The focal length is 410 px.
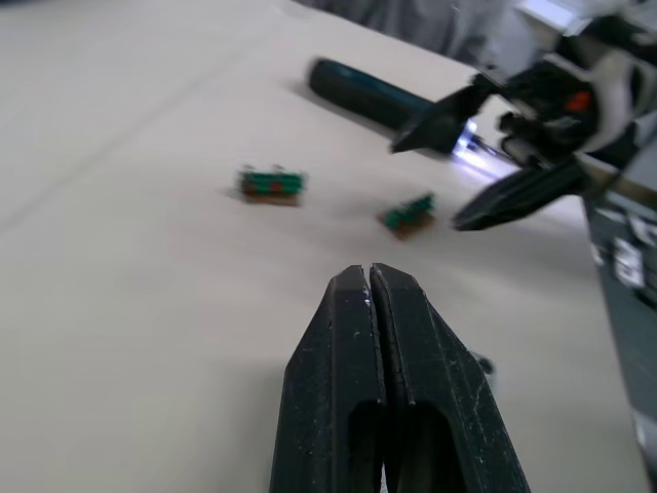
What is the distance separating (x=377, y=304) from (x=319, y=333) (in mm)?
14

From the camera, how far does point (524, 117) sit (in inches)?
10.30

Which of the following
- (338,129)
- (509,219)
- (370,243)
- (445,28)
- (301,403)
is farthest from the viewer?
(445,28)

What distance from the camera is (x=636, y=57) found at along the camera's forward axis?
9.19 inches

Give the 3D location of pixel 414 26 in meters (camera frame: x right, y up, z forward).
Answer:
(0.161, 0.412, 0.755)

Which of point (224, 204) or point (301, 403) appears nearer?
point (301, 403)

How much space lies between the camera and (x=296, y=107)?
0.396 metres

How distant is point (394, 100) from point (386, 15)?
0.480 metres

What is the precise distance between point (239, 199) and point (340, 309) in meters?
0.230

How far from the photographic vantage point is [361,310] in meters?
0.071

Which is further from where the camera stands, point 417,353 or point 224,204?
point 224,204

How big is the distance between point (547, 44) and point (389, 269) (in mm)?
242

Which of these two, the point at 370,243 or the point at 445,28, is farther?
the point at 445,28

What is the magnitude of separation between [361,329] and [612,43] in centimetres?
26.7

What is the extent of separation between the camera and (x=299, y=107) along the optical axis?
15.65 inches

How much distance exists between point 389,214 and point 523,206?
0.096 metres

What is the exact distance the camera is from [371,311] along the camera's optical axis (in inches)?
2.85

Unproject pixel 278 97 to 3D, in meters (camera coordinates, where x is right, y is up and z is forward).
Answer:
(-0.050, 0.148, 0.403)

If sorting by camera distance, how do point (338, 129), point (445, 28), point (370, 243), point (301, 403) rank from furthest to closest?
point (445, 28) → point (338, 129) → point (370, 243) → point (301, 403)

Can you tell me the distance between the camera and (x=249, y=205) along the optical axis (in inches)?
11.22

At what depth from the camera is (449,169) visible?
0.389 meters

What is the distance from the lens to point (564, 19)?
0.791ft

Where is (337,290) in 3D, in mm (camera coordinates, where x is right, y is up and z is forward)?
(2, -9, 77)
